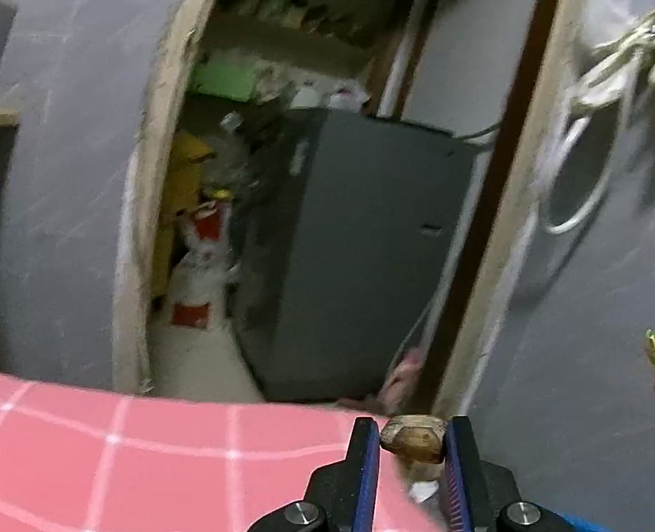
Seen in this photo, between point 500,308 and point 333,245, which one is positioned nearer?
point 500,308

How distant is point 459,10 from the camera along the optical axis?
1.459 metres

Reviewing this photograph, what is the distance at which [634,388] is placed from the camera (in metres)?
0.622

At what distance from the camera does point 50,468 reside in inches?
9.93

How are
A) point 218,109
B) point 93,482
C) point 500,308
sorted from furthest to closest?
point 218,109, point 500,308, point 93,482

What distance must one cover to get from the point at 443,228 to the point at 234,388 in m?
0.811

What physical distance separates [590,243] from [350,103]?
1.362 metres

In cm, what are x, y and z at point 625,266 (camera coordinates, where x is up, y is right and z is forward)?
(1.5, 57.0, 68.9)

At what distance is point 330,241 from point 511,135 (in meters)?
0.521

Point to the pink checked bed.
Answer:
[54,515]

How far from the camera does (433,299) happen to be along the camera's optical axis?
1285 millimetres

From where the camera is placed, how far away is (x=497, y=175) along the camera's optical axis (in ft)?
2.928

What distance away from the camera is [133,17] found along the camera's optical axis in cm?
52.0

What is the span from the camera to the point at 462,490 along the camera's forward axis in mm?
80

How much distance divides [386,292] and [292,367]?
345 mm

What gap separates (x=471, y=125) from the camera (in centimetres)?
129.0

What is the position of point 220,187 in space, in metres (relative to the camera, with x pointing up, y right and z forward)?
(0.318, -0.435, 1.679)

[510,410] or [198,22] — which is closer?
[198,22]
